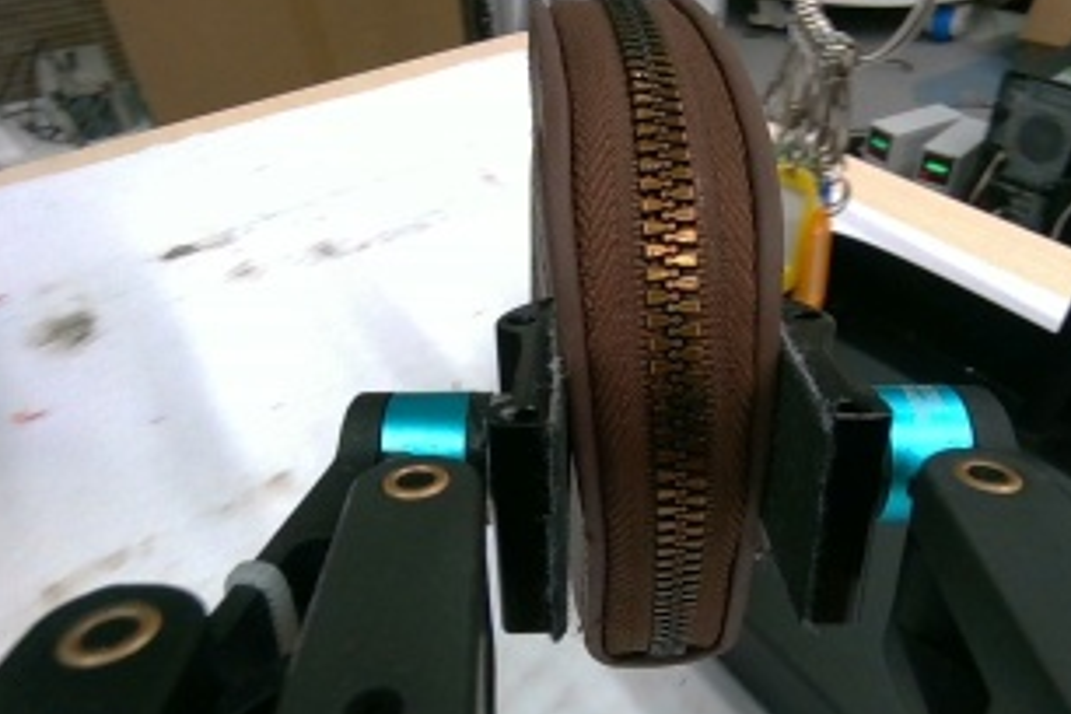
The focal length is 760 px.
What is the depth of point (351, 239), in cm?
36.7
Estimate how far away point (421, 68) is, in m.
0.57
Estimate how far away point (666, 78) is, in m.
0.09
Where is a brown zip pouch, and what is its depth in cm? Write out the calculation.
Pixel: (656, 232)
Edges: (558, 329), (775, 329)
Apparent size = 775 − 558 = 217 px
Real size ≈ 2.7 cm
Depth = focal length × real size / apparent size = 760 × 2.7 / 217 = 9.5 cm
